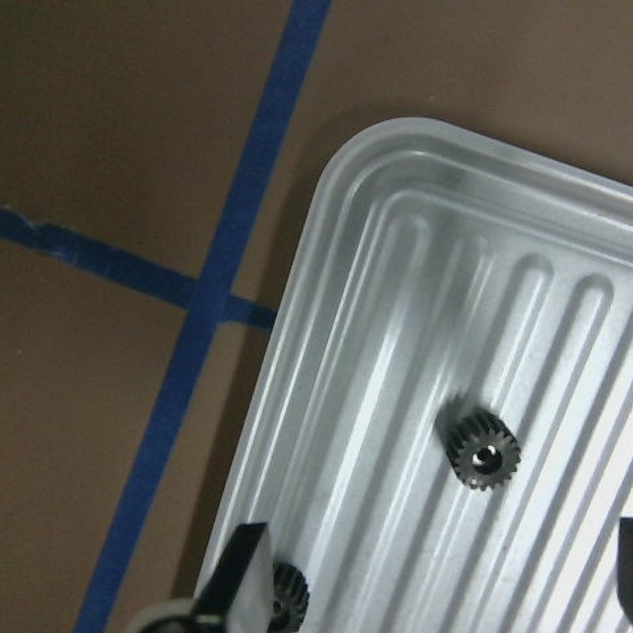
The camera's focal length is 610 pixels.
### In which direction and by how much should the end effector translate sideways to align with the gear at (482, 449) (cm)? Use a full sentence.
Compared with the fingertips, the gear at (482, 449) sits off to the side by 1.5 centimetres to the right.

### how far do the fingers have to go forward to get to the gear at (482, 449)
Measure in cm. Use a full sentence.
The forward distance from the fingertips along the tool axis to the gear at (482, 449) is 3.4 centimetres.

